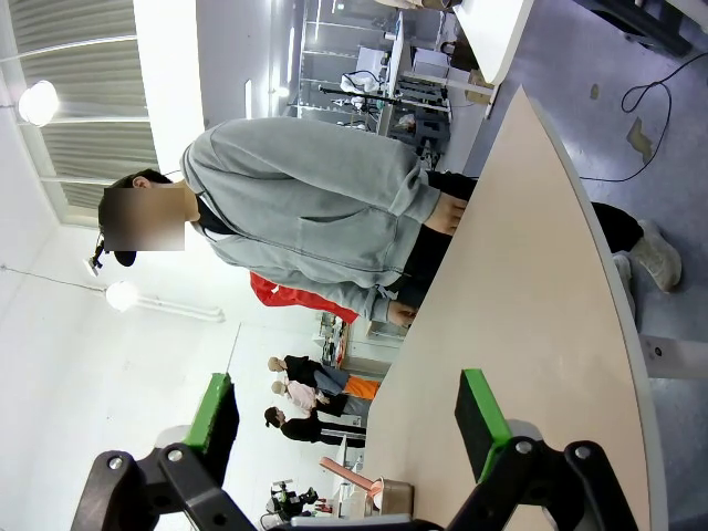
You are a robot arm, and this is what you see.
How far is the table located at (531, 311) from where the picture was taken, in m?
About 0.36 meters
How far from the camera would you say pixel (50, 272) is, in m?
About 3.85 meters
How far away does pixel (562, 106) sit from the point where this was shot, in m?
About 1.73 meters
